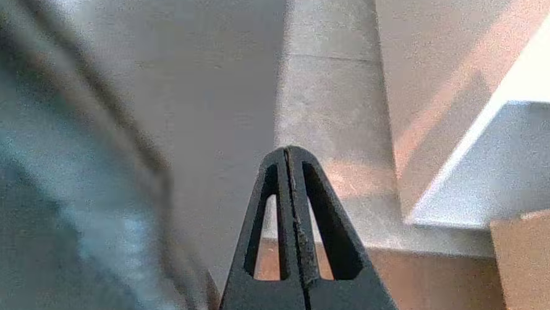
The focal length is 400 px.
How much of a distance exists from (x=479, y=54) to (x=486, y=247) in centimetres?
50.6

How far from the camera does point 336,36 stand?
1348 mm

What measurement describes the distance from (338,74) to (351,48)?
0.137 meters

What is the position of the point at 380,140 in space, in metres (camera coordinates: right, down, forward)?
(0.286, -0.038, 1.077)

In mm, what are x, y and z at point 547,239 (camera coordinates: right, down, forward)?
(464, 143, 678)

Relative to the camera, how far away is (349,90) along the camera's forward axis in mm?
1189

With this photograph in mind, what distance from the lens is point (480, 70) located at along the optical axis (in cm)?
56.8

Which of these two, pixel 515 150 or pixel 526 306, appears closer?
pixel 526 306

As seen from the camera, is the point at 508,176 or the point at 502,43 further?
the point at 508,176

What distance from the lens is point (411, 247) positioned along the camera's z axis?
88.6cm

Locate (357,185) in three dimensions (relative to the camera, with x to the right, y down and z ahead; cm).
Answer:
(20.6, 7.5, 98.5)

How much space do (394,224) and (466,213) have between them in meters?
0.166

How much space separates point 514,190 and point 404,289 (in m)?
0.306

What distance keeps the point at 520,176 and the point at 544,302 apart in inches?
12.16

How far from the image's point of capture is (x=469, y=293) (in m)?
0.833

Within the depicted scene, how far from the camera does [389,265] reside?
0.854 meters

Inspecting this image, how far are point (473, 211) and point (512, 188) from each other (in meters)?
0.112

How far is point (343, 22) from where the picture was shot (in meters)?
1.399

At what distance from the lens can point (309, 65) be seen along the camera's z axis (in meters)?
1.255

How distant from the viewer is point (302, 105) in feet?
3.742
